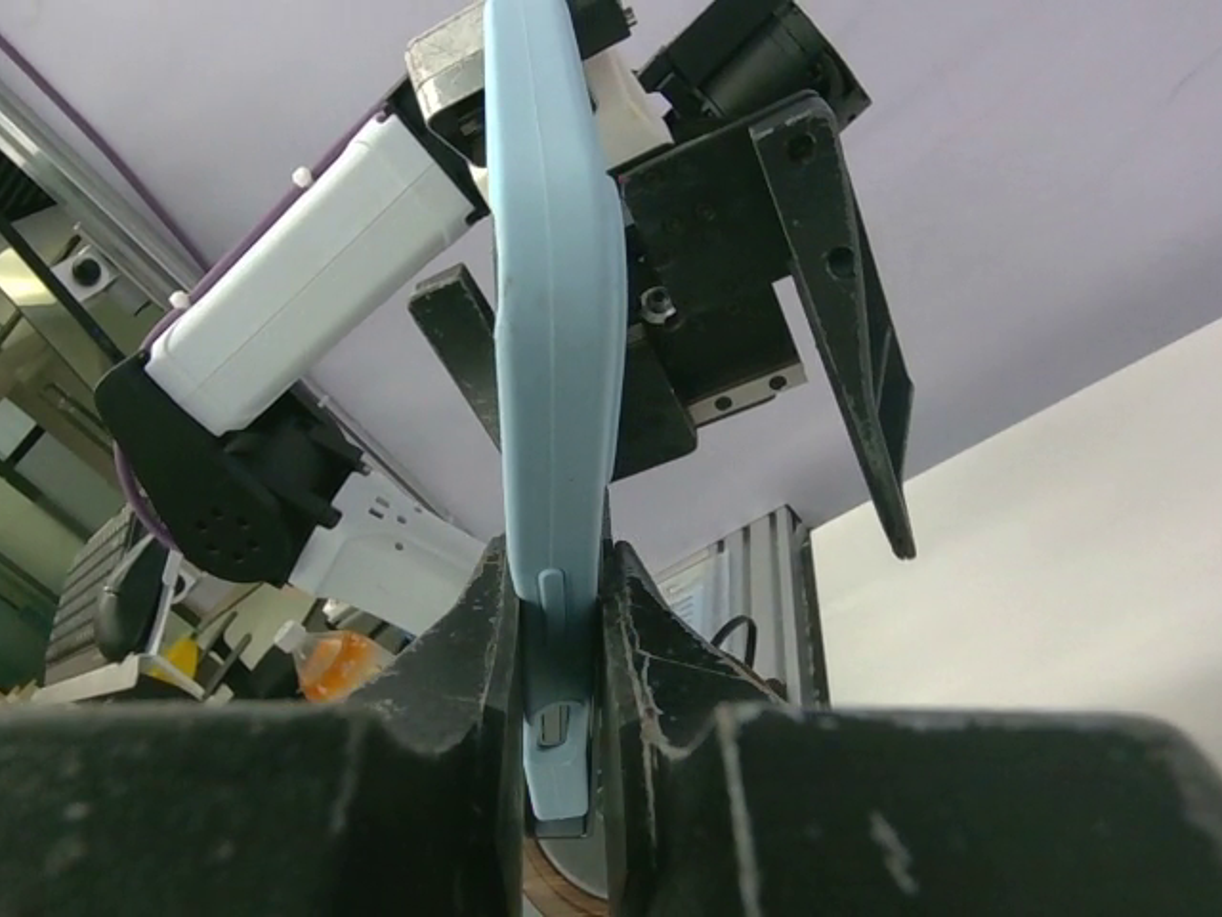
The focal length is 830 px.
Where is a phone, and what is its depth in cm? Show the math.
Position in the image: (554, 383)
Endpoints: (500, 418), (620, 413)
Apparent size = √((620 - 500)² + (418 - 413)²) = 120 px
Actual size ≈ 1.4 cm
Depth = focal length × actual size / apparent size = 830 × 1.4 / 120 = 9.7 cm
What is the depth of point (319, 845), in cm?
3.1
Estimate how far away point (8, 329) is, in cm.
511.7
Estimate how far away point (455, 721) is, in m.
0.071
